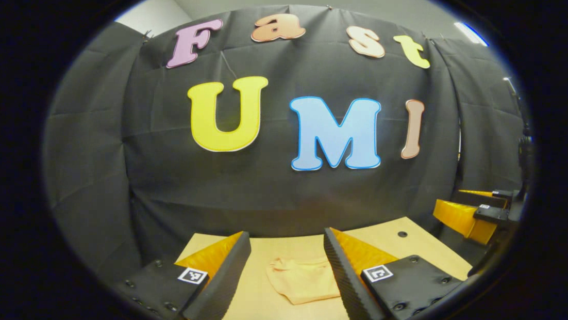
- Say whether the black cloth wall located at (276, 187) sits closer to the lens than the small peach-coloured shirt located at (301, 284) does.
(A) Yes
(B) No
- (B)
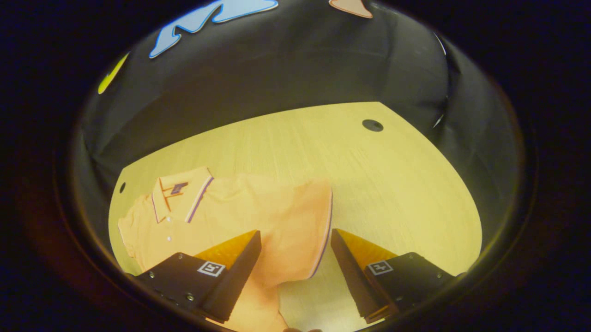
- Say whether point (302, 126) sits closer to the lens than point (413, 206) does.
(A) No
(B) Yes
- (A)
